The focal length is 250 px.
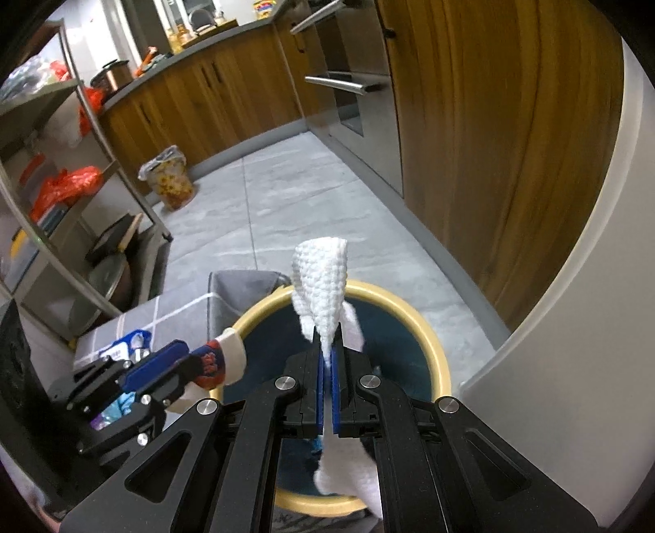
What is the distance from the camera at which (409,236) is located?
2.194 ft

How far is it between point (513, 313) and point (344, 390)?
0.390 metres

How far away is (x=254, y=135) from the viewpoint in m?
1.295

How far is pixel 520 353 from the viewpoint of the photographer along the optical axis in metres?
0.190

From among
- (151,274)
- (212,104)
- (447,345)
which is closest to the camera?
(447,345)

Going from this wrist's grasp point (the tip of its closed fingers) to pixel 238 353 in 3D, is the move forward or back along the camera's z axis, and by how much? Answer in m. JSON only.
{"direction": "forward", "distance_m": 0.046}

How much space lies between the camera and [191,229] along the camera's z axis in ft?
3.229

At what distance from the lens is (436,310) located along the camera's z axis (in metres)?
0.520

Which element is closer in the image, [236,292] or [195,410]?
[195,410]

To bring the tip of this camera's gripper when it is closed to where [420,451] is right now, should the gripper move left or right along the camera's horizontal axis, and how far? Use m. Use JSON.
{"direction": "right", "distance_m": 0.022}

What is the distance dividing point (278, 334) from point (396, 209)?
0.527 meters

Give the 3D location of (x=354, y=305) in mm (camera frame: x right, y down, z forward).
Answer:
(31, 42, 300)

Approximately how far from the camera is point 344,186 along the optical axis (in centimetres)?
89.4

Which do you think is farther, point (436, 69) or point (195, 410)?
point (436, 69)

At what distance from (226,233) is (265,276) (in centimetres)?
51.6

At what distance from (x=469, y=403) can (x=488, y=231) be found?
0.948 feet

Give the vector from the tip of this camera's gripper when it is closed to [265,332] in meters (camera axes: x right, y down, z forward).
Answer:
(-0.082, 0.043, 0.180)

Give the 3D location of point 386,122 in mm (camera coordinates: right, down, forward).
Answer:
(129, -332, 486)

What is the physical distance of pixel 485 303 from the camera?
0.419 m

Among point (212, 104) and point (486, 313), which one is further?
point (212, 104)

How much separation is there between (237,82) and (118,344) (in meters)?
1.357

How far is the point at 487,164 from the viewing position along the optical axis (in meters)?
0.272

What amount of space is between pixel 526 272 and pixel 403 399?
1.075 feet

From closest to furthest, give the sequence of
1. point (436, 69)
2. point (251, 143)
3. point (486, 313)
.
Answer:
point (436, 69) → point (486, 313) → point (251, 143)

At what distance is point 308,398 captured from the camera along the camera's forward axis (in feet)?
0.248

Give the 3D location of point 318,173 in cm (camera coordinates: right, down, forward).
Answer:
(-4.5, -40.6, 100.2)

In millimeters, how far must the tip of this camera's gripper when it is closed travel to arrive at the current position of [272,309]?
185
